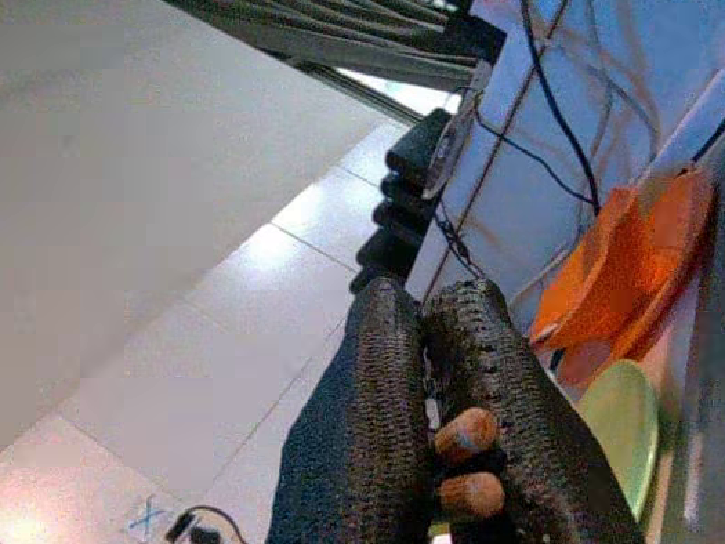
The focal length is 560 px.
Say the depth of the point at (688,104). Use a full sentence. From where the picture was taken, the point at (688,104) is about 51 centimeters away.
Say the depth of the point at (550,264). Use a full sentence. From where the picture was taken, the point at (550,264) is about 70 centimeters away.
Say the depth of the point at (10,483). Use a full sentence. From where the picture was taken, the point at (10,483) is about 86 centimeters away.
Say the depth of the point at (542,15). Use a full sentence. From where the picture was taken, the point at (542,15) is about 52 centimeters away.
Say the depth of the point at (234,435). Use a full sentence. From where the picture was taken, the point at (234,435) is about 95 centimeters away.
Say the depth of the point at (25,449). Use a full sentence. From where the picture was taken, the point at (25,449) is about 89 centimeters away.
